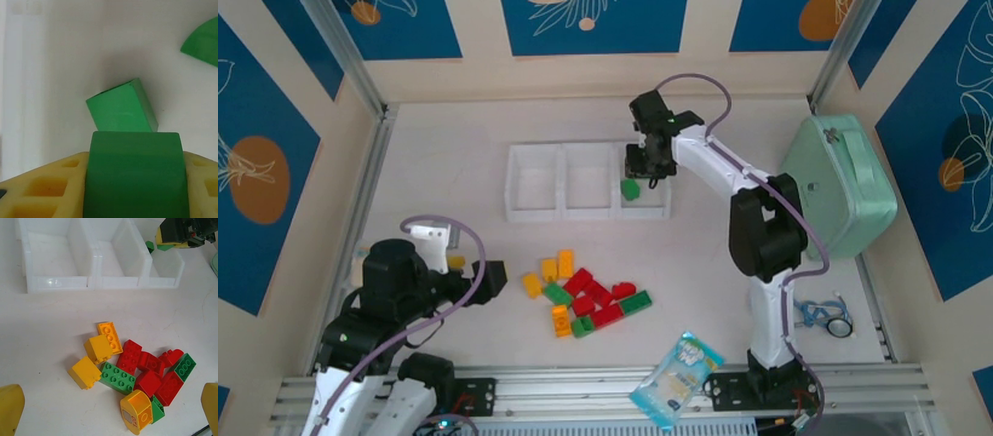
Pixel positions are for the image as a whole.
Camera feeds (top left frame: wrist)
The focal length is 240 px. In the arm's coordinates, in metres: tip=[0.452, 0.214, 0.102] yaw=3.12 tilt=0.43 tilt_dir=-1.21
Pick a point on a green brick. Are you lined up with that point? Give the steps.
Green brick: pixel (134, 177)
Going straight down, the gripper lands at: (135, 164)
Offset right in the picture ≈ 0.003 m
Offset up in the picture ≈ 0.006 m (measured parallel to the ground, though from here the point appears below the landing spot)
Picture right, in the arm's axes = (cos(yaw), sin(yaw)) = (cos(3.12), sin(3.12)) = (-1.000, 0.022)
Picture up, in the arm's axes = (-sin(yaw), cos(yaw)) = (-0.022, -1.000)
Move = offset right × picture right + offset up × picture up = 0.003 × (-1.000, 0.022) + 0.006 × (-0.022, -1.000) = (-0.003, -0.006) m
Goal = tip + move = (0.452, 0.214) + (-0.003, -0.006) = (0.449, 0.208) m
Distance to move = √((-0.003)² + (-0.006)²) = 0.007 m
Lined up (within 0.02 m)? 0.007 < 0.02, so yes
